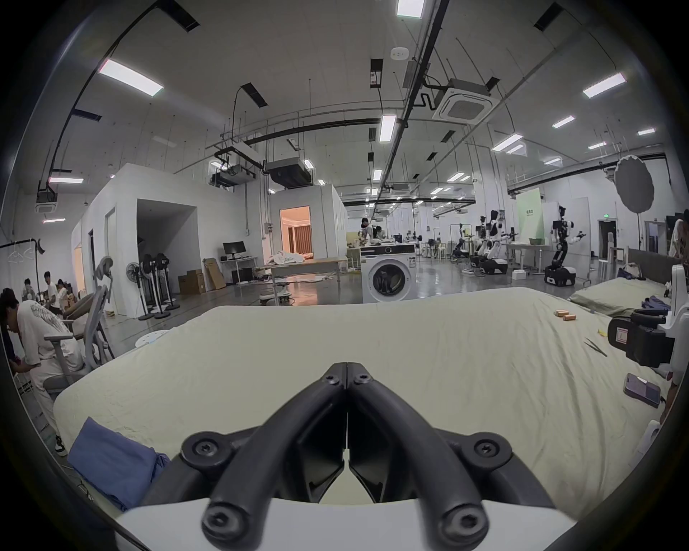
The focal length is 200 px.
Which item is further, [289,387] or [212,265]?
[212,265]

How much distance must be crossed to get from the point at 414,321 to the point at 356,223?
25.797 feet

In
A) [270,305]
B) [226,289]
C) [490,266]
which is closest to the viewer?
[270,305]

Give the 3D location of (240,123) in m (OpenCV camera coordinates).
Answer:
(-3.374, -4.942, 4.803)

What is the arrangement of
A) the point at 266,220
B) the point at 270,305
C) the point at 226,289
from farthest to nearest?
the point at 266,220 → the point at 226,289 → the point at 270,305

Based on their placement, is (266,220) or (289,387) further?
(266,220)

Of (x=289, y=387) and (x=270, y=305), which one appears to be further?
(x=270, y=305)

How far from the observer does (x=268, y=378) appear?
45.4 cm

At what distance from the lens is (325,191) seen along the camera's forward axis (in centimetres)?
676.0

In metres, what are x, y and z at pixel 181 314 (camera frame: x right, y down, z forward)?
(-2.890, 0.687, 2.795)

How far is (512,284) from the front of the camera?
3.087 meters

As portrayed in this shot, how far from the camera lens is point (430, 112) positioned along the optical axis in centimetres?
481.6

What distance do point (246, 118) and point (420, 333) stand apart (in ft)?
24.010

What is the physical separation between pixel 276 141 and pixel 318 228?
12.583 feet

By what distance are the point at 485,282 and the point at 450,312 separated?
366.8cm

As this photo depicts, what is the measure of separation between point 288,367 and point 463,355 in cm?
48.3

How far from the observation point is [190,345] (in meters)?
0.601

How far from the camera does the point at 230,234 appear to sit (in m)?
5.820

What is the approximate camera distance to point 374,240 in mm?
2397

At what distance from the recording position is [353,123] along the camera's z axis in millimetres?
3831

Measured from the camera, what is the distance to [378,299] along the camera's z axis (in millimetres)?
2147

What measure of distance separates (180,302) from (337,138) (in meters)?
7.667

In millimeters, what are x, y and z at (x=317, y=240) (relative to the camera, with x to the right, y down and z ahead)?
(-976, -1236, 7054)
